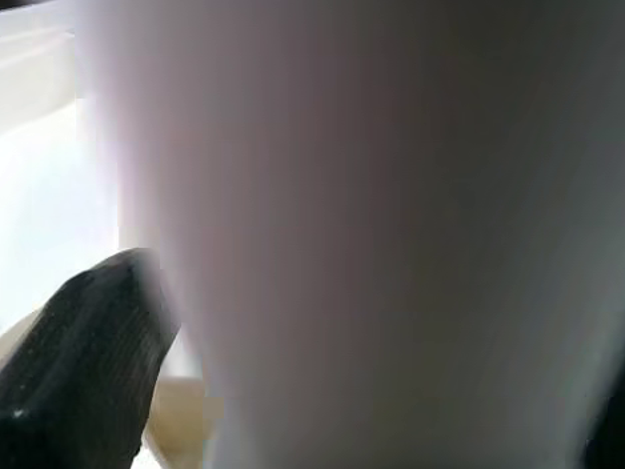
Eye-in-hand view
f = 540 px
the spot at pixel 255,176 depth estimate = 0.05 m
the spot at pixel 31,340 depth estimate = 0.06 m
the spot at pixel 83,393 depth estimate = 0.06 m
the spot at pixel 356,167 depth estimate = 0.05 m
the spot at pixel 564,20 depth estimate = 0.04 m
the spot at pixel 368,172 depth estimate = 0.05 m
